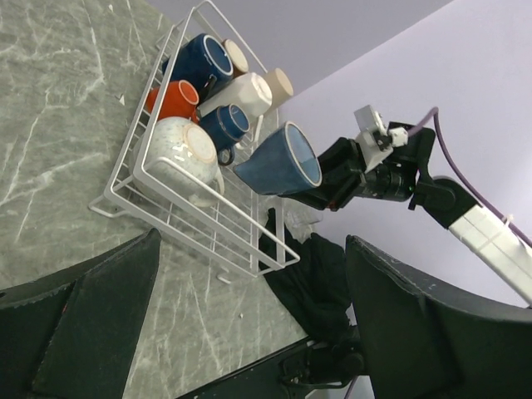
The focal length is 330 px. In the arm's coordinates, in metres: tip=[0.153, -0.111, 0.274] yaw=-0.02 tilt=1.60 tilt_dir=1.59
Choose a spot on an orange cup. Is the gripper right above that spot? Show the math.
Orange cup: pixel (181, 99)
Going straight down, the gripper lands: left of the picture
Error right in the picture ≈ 0.028 m
Error up in the picture ≈ 0.318 m
Picture right, in the arm's axes = (cos(yaw), sin(yaw)) = (cos(-0.02), sin(-0.02)) = (1.000, -0.020)
Picture up, in the arm's axes = (-sin(yaw), cos(yaw)) = (0.020, 1.000)
Move = error right × picture right + error up × picture up = 0.028 × (1.000, -0.020) + 0.318 × (0.020, 1.000) = (0.034, 0.317) m
New position = tip + move = (0.153, -0.111) + (0.034, 0.317) = (0.187, 0.206) m
Length of the move = √(0.034² + 0.317²) = 0.319 m
Lined up (within 0.02 m)? 0.319 ≥ 0.02, so no
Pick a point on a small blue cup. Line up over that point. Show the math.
Small blue cup: pixel (283, 166)
Going straight down, the gripper lands: left of the picture
Error right in the picture ≈ 0.138 m
Error up in the picture ≈ 0.220 m
Picture right, in the arm's axes = (cos(yaw), sin(yaw)) = (cos(-0.02), sin(-0.02)) = (1.000, -0.020)
Picture up, in the arm's axes = (-sin(yaw), cos(yaw)) = (0.020, 1.000)
Move = error right × picture right + error up × picture up = 0.138 × (1.000, -0.020) + 0.220 × (0.020, 1.000) = (0.142, 0.217) m
New position = tip + move = (0.153, -0.111) + (0.142, 0.217) = (0.295, 0.106) m
Length of the move = √(0.142² + 0.217²) = 0.259 m
Lined up already (within 0.02 m)? 0.259 ≥ 0.02, so no
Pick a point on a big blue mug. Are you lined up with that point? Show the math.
Big blue mug: pixel (204, 64)
Going straight down, the gripper lands: left of the picture
Error right in the picture ≈ 0.029 m
Error up in the picture ≈ 0.398 m
Picture right, in the arm's axes = (cos(yaw), sin(yaw)) = (cos(-0.02), sin(-0.02)) = (1.000, -0.020)
Picture up, in the arm's axes = (-sin(yaw), cos(yaw)) = (0.020, 1.000)
Move = error right × picture right + error up × picture up = 0.029 × (1.000, -0.020) + 0.398 × (0.020, 1.000) = (0.037, 0.397) m
New position = tip + move = (0.153, -0.111) + (0.037, 0.397) = (0.190, 0.286) m
Length of the move = √(0.037² + 0.397²) = 0.399 m
Lined up (within 0.02 m)? 0.399 ≥ 0.02, so no
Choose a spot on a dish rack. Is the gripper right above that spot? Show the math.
Dish rack: pixel (224, 230)
Going straight down, the gripper lands: left of the picture
Error right in the picture ≈ 0.136 m
Error up in the picture ≈ 0.157 m
Picture right, in the arm's axes = (cos(yaw), sin(yaw)) = (cos(-0.02), sin(-0.02)) = (1.000, -0.020)
Picture up, in the arm's axes = (-sin(yaw), cos(yaw)) = (0.020, 1.000)
Move = error right × picture right + error up × picture up = 0.136 × (1.000, -0.020) + 0.157 × (0.020, 1.000) = (0.139, 0.154) m
New position = tip + move = (0.153, -0.111) + (0.139, 0.154) = (0.292, 0.043) m
Length of the move = √(0.139² + 0.154²) = 0.207 m
Lined up (within 0.02 m)? 0.207 ≥ 0.02, so no
